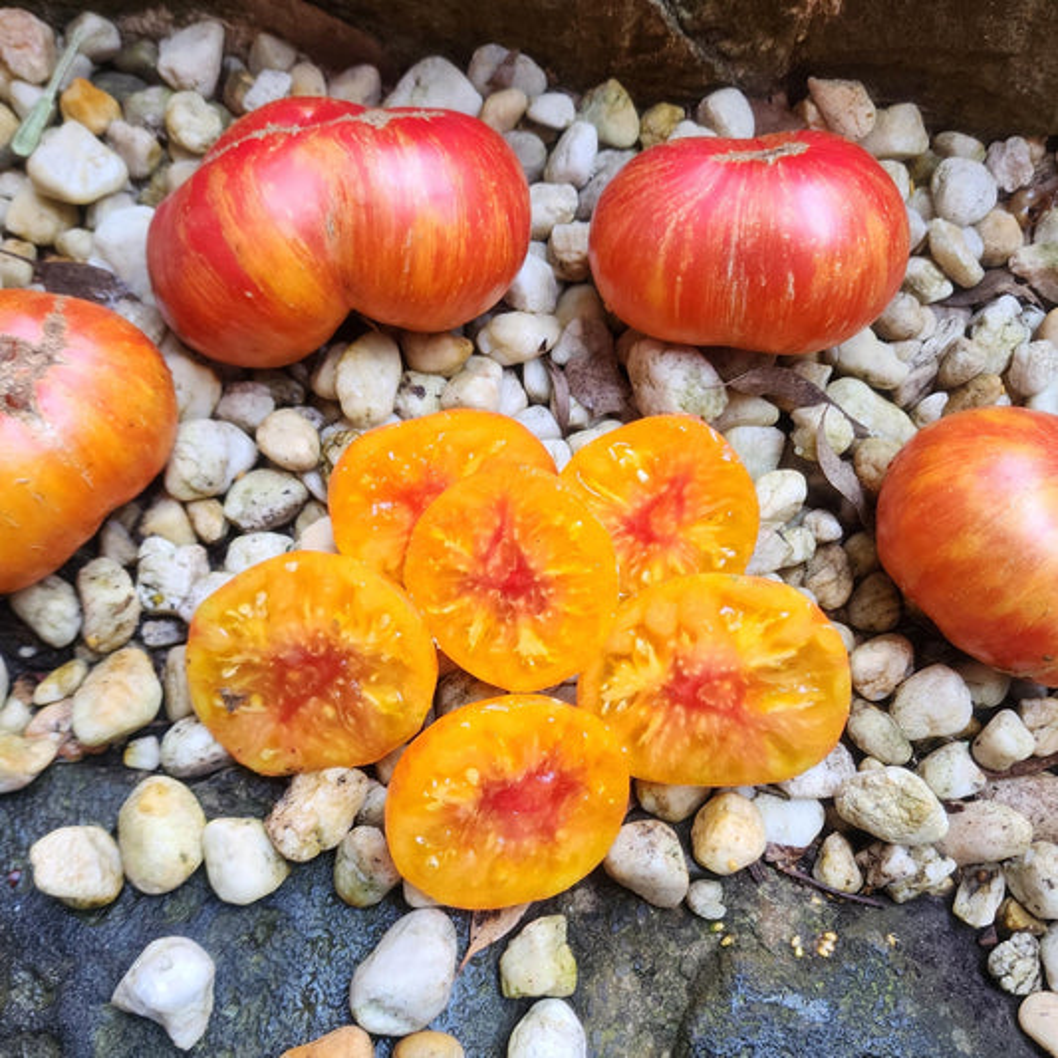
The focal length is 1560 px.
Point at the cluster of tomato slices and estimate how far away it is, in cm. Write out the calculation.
Pixel: (527, 636)
Opposite edges: (193, 665), (830, 624)
Size in pixels = √((830 − 193)² + (665 − 624)²) = 638 px
Actual size ≈ 18.9 cm
Depth = focal length × actual size / size in pixels = 1560 × 18.9 / 638 = 46.2 cm
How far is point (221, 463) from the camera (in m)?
0.51
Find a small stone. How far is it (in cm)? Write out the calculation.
Pixel: (405, 975)
Opposite edges: (372, 1031), (443, 912)
Size in pixels = √((443 − 372)² + (1031 − 912)²) = 139 px
Actual size ≈ 3.9 cm
Depth = focal length × actual size / size in pixels = 1560 × 3.9 / 139 = 43.8 cm
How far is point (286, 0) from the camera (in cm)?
55.1
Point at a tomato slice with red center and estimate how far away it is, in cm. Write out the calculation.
Pixel: (721, 681)
Opposite edges: (580, 677), (850, 685)
Size in pixels = √((850 − 580)² + (685 − 677)²) = 270 px
Actual size ≈ 8.0 cm
Depth = focal length × actual size / size in pixels = 1560 × 8.0 / 270 = 46.2 cm
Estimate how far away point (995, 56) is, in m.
0.54
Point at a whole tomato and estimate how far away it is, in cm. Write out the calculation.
Pixel: (338, 229)
Opposite edges: (151, 268), (525, 185)
Size in pixels = √((525 − 151)² + (268 − 185)²) = 383 px
Actual size ≈ 11.9 cm
Depth = focal length × actual size / size in pixels = 1560 × 11.9 / 383 = 48.5 cm
